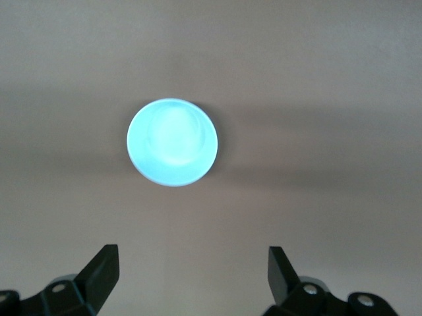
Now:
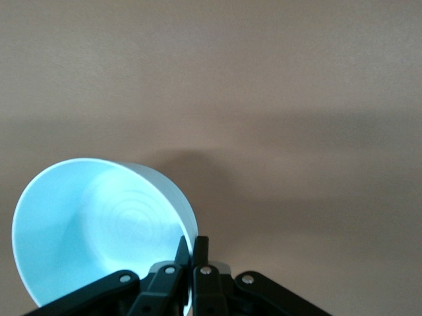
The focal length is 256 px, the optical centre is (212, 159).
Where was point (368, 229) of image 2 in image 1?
[305, 152]
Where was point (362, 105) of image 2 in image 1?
[307, 72]
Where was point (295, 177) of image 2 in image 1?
[263, 115]
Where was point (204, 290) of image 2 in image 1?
on the gripper
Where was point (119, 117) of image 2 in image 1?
[154, 67]
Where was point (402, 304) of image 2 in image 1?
[321, 201]
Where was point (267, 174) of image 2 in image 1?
[246, 112]
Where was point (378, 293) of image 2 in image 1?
[307, 194]
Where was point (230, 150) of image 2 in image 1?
[224, 95]
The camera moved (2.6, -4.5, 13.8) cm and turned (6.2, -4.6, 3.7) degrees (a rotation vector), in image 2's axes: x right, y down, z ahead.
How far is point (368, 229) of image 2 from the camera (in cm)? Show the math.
In image 1: (305, 152)
Lens distortion: small
Without the rotation = (305, 152) rotated by (-6.2, 4.6, -3.7) degrees = (329, 173)
Parallax in y = 173 − 229 = -56 px
Pixels from centre = 173 − 159 = 14 px
Depth = (focal length × move down − pixels from centre × move ahead) / parallax = (256 × (-4.5) − 14 × 13.8) / (-56) = (-1152 − 193.2) / (-56) = -1345.2 / (-56) = 24.0 cm
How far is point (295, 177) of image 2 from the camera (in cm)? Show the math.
In image 1: (263, 115)
Lens distortion: small
Without the rotation = (263, 115) rotated by (-6.2, 4.6, -3.7) degrees = (282, 139)
Parallax in y = 139 − 177 = -38 px
Pixels from centre = 139 − 159 = -20 px
Depth = (focal length × move down − pixels from centre × move ahead) / parallax = (256 × (-4.5) − (-20) × 13.8) / (-38) = (-1152 − (-276)) / (-38) = -876 / (-38) = 23.1 cm
